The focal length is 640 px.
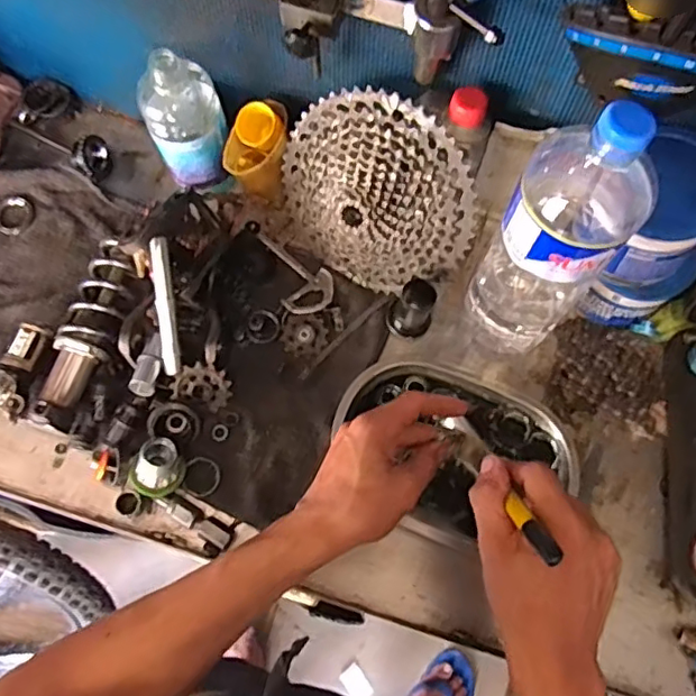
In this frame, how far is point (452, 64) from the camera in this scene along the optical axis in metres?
0.53

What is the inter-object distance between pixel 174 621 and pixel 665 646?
1.375ft

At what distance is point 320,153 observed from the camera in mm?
587

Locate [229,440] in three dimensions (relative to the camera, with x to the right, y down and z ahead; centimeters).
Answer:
(-11.1, 8.7, 60.3)

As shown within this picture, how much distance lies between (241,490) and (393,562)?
0.500 ft

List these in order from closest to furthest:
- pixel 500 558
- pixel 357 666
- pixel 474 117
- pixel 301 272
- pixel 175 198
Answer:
1. pixel 500 558
2. pixel 474 117
3. pixel 175 198
4. pixel 301 272
5. pixel 357 666

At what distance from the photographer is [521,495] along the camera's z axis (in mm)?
441

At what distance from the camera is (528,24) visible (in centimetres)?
47.5

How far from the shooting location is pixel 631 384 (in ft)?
2.04

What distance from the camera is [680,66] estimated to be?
0.41m

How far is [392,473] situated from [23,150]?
0.57 meters

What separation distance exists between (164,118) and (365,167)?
19.6cm

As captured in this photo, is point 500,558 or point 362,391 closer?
point 500,558

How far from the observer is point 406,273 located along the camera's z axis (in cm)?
62.1

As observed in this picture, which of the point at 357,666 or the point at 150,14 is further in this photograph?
the point at 357,666

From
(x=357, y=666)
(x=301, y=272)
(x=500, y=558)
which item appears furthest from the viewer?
(x=357, y=666)

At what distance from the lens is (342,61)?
0.56 metres

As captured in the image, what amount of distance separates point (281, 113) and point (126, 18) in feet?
0.53

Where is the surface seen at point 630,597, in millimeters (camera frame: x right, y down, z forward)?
(250, 221, 572)

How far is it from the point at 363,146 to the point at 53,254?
356mm

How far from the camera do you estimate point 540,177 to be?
433 millimetres

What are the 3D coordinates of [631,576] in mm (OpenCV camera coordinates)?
(253, 204, 577)

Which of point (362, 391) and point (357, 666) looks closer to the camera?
point (362, 391)
